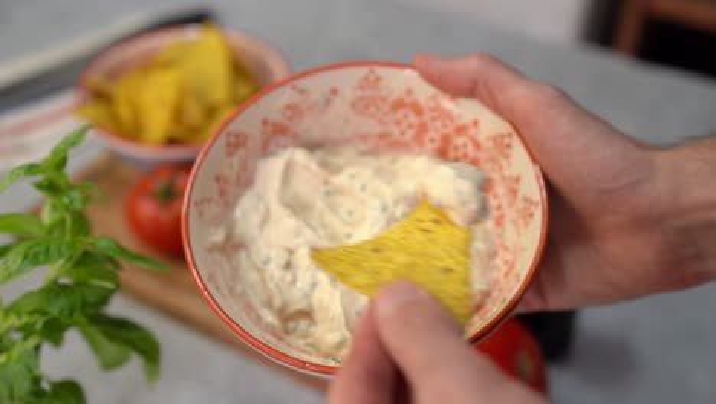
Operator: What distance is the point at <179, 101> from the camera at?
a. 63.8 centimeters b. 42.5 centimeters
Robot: a.
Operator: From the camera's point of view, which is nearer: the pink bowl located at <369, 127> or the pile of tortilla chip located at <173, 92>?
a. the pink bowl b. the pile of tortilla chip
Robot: a.
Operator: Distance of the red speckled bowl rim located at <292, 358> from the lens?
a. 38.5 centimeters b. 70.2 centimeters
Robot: a.
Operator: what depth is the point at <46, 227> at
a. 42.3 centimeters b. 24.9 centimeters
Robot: a.
